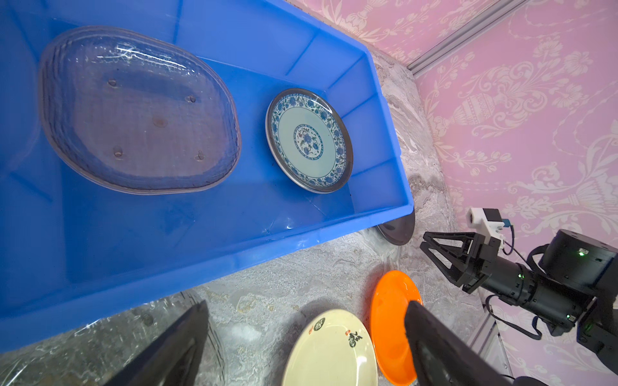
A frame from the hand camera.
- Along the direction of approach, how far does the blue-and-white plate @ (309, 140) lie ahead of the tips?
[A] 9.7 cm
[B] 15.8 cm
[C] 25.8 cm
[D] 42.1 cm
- [C]
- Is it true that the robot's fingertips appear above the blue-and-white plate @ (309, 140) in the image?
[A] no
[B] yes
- [A]
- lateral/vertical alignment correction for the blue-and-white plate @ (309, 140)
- 0.4 cm to the right and 0.4 cm up.
